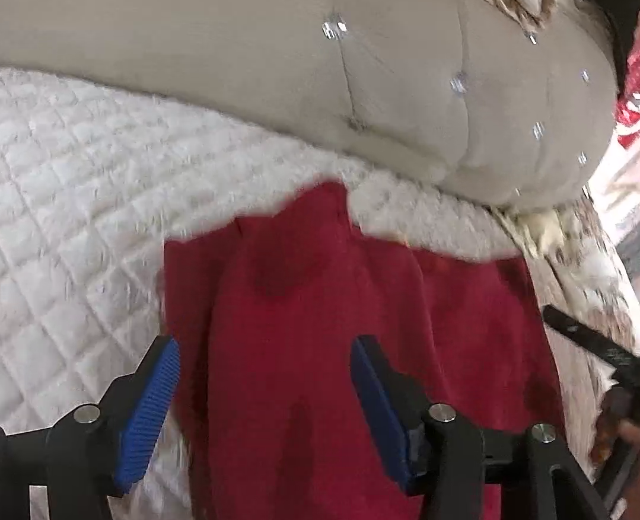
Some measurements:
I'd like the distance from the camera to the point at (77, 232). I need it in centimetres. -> around 19cm
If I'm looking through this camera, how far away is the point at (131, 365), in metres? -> around 0.17m
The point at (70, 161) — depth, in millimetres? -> around 219mm
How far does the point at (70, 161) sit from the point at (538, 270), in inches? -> around 25in
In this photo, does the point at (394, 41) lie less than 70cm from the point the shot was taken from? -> yes
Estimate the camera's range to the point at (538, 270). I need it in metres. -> around 0.54m
